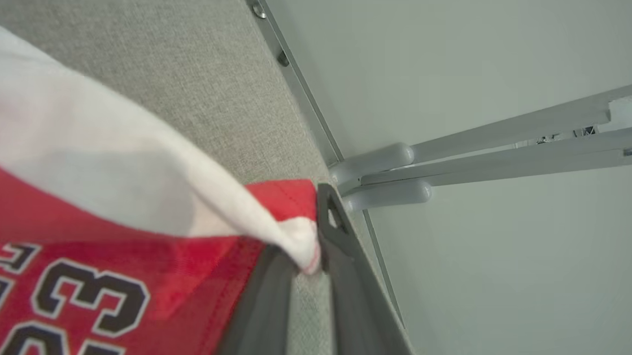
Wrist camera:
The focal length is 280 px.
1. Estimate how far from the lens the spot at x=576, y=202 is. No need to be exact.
approx. 33cm
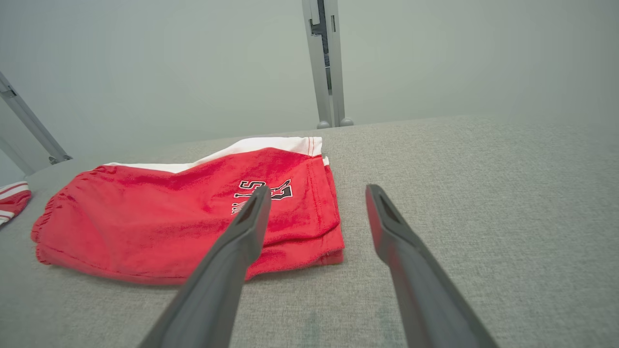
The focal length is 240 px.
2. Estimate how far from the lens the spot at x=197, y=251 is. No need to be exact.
approx. 18cm
